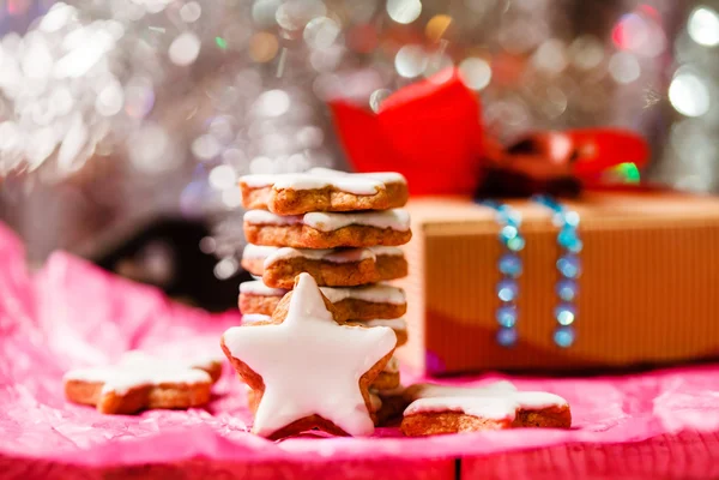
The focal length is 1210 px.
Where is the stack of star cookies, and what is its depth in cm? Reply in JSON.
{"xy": [328, 247], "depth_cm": 40.2}
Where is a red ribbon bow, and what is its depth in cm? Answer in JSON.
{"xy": [469, 155], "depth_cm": 54.1}
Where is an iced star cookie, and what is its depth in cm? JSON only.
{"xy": [309, 366], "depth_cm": 38.3}
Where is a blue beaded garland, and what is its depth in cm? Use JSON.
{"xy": [566, 269], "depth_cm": 47.6}
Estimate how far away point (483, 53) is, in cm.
63.0
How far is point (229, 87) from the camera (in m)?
0.59
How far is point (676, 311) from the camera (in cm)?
49.0
